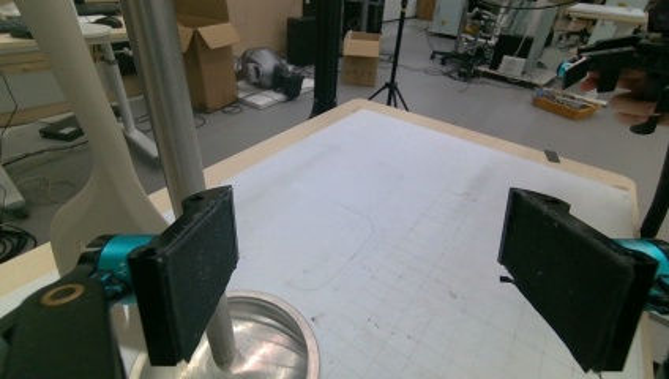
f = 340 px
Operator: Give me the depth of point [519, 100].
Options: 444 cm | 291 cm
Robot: 291 cm
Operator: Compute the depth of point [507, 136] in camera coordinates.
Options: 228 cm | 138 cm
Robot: 228 cm
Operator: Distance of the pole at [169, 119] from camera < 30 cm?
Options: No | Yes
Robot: Yes
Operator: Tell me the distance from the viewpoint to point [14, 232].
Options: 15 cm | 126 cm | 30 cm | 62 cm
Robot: 126 cm
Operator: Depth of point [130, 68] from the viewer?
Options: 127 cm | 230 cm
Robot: 230 cm
